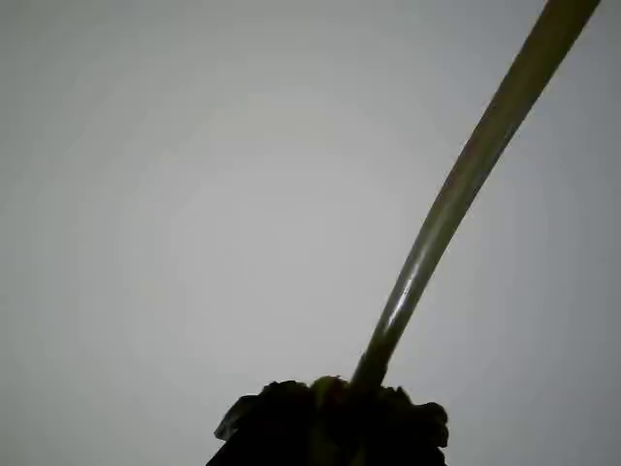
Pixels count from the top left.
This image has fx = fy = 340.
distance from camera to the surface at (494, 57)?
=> 0.230 m
